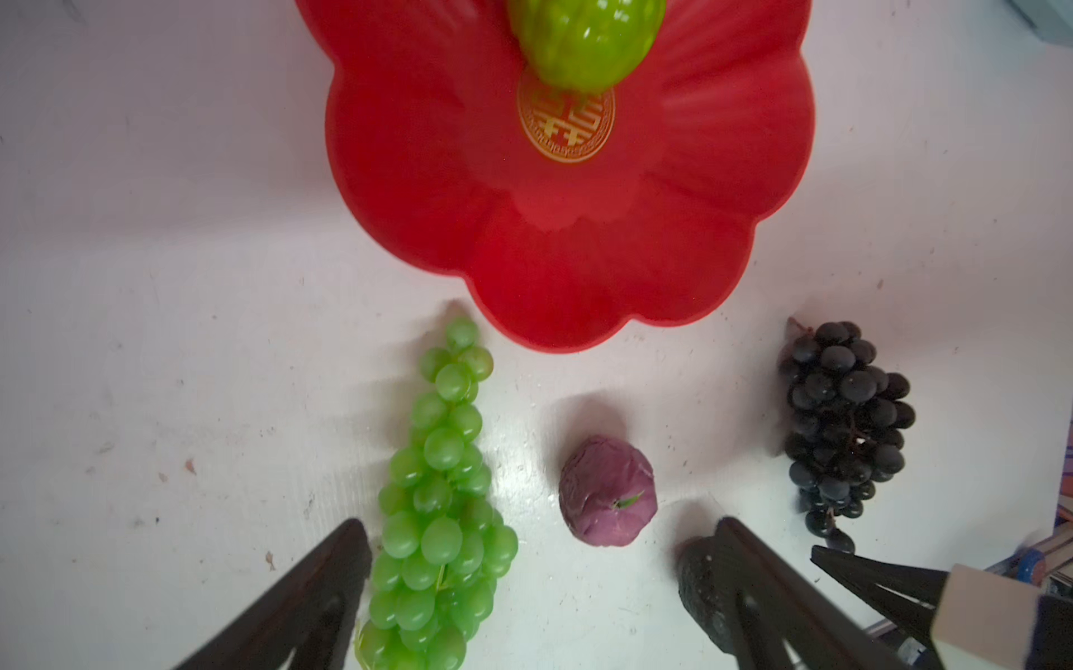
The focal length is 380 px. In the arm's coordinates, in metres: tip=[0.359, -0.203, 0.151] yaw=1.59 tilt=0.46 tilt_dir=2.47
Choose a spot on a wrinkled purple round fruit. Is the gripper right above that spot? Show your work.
Wrinkled purple round fruit: at (605, 484)
Spot straight below the gripper: (476, 411)
Offset right in the image ≈ 0.068 m
Offset up in the image ≈ -0.042 m
Image right, in the arm's axes = (cos(yaw), sin(yaw)) = (cos(1.59), sin(1.59)) = (-0.019, 1.000)
Image up, in the arm's axes = (-sin(yaw), cos(yaw)) = (-1.000, -0.019)
Move = offset right × image right + offset up × image up = 0.068 × (-0.019, 1.000) + (-0.042) × (-1.000, -0.019) = (0.041, 0.069) m
Goal = tip + move = (0.359, -0.203) + (0.041, 0.069) = (0.400, -0.134) m
Distance to move = √(0.041² + 0.069²) = 0.080 m
Lined up (within 0.02 m)? 0.080 ≥ 0.02, so no
